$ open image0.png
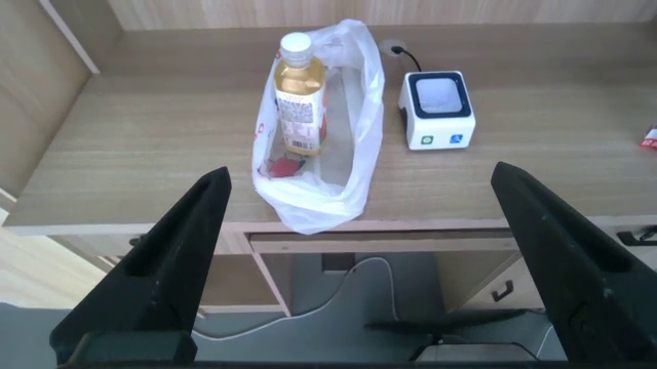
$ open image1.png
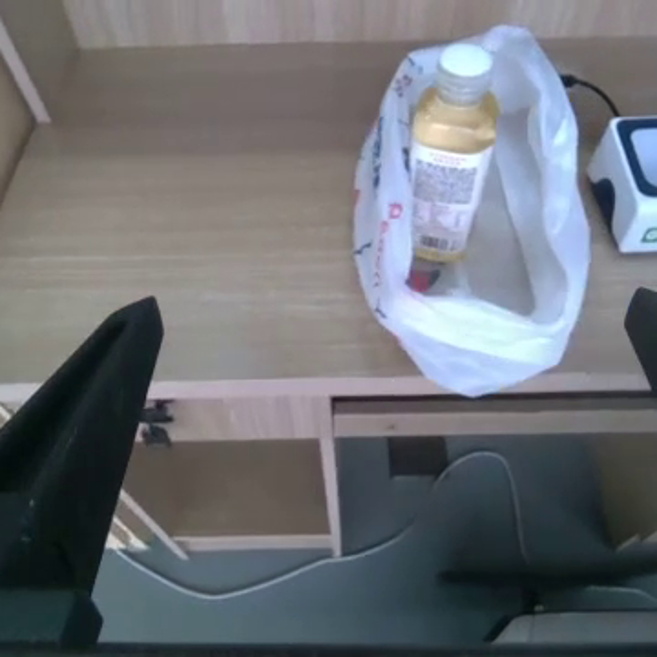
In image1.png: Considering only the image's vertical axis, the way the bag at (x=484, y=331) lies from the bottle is down.
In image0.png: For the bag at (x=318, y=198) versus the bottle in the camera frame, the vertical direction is down.
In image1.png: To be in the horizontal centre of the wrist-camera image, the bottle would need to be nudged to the left.
